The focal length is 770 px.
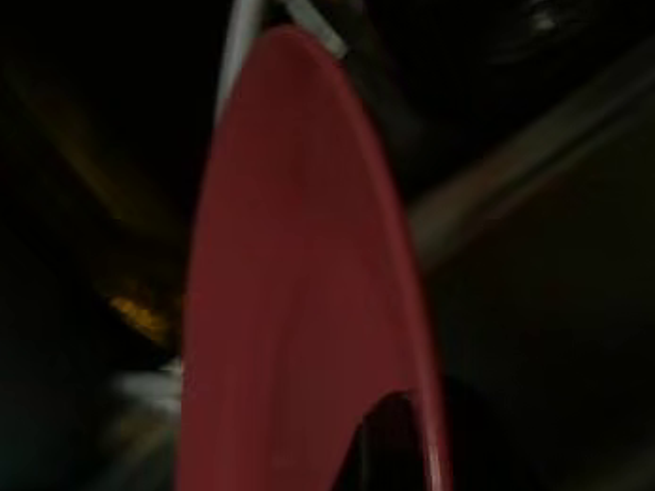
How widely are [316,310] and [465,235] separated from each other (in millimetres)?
206

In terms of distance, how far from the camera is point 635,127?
36.6cm

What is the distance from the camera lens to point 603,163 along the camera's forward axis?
0.367 metres

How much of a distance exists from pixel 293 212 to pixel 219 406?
73 millimetres

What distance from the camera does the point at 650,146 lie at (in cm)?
36.6

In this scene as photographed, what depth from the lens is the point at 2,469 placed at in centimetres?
34.2

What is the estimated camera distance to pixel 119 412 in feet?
1.236

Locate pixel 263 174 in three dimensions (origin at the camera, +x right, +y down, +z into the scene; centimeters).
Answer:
(-1.6, -1.8, 19.2)

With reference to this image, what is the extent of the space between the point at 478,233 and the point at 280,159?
206 mm

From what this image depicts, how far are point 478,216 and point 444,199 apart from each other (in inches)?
0.76

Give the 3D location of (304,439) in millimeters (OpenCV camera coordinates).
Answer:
(-5, 46, 180)

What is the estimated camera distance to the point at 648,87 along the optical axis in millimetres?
369

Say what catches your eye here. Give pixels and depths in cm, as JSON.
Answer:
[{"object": "plate", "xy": [267, 406], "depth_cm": 20.7}]

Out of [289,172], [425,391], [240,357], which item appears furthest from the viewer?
[240,357]

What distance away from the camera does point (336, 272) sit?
16.1 cm

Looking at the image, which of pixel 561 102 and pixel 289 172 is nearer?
pixel 289 172

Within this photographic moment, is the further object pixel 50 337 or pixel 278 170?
pixel 50 337

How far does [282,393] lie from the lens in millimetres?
197
